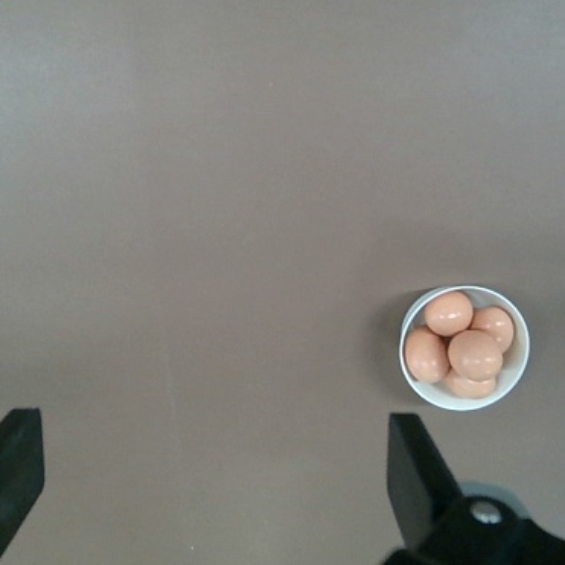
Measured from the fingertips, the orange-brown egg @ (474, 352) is 403 millimetres away.
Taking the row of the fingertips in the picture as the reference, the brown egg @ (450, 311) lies above it.
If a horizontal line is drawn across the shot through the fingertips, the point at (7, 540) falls below it.
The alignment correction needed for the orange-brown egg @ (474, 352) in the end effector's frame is 200 millimetres to the right and 103 millimetres down.
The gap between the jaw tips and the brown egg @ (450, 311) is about 405 millimetres.
